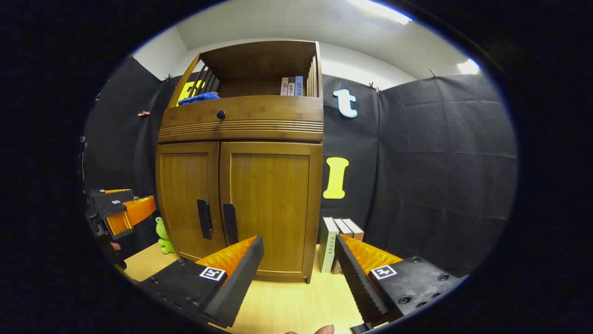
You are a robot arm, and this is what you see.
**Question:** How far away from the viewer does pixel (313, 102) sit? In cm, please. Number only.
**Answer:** 39.4

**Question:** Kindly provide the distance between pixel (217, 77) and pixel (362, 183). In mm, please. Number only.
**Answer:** 1328

